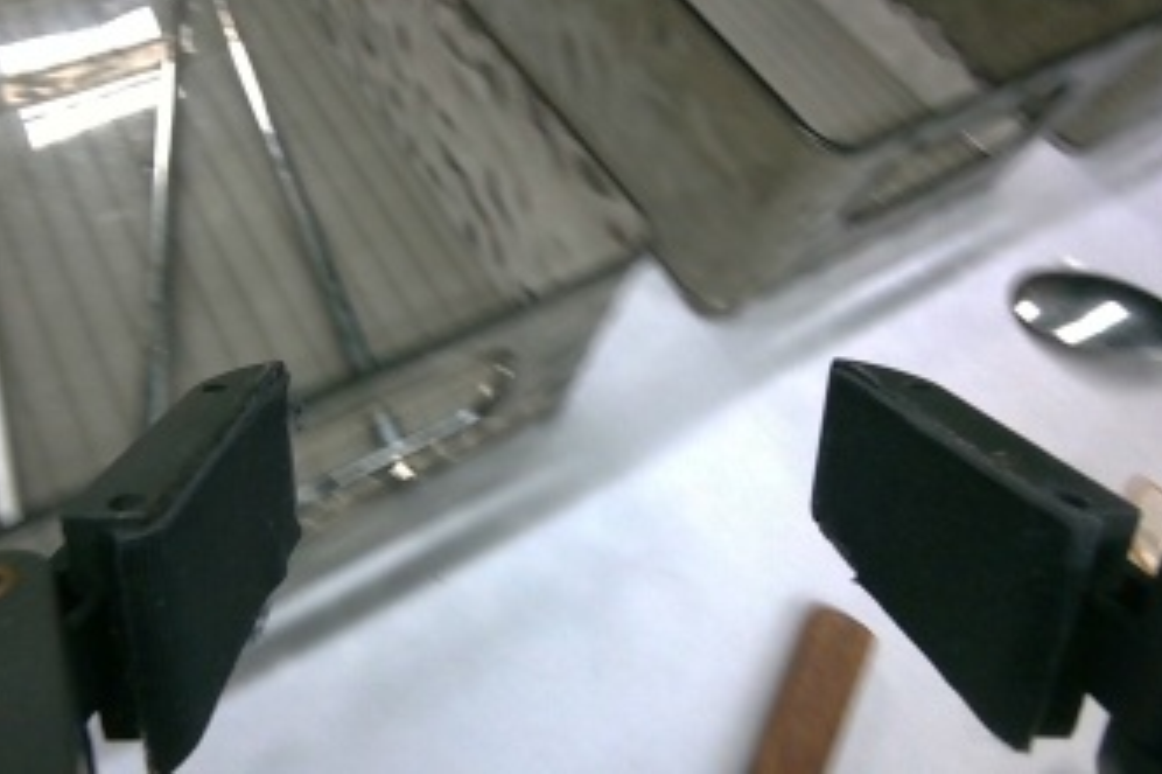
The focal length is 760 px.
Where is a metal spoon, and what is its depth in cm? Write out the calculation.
Pixel: (1086, 309)
Endpoints: (1122, 348), (1132, 286)
Size in pixels = √((1132 − 1122)² + (348 − 286)²) = 63 px
Actual size ≈ 2.2 cm
Depth = focal length × actual size / size in pixels = 760 × 2.2 / 63 = 26.5 cm
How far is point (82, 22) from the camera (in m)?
0.26
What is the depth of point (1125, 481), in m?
0.23
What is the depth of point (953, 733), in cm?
18.7
